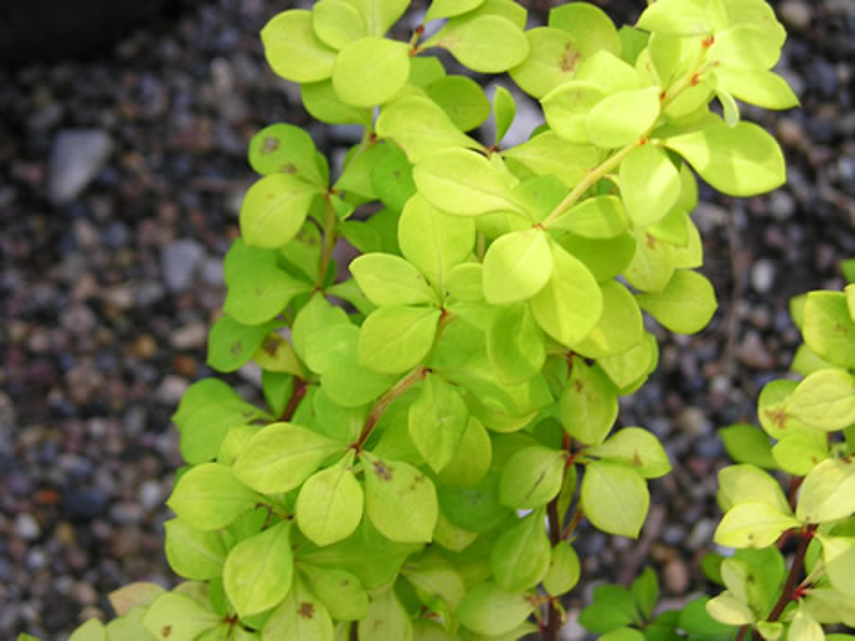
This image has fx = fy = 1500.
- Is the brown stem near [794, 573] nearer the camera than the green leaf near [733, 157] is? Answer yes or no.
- No.
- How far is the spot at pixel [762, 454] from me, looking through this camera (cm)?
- About 37.2 cm.
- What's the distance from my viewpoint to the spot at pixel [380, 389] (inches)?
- About 12.0 in.
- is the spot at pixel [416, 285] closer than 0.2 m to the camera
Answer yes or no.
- No.
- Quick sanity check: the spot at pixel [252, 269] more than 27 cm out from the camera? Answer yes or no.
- Yes.
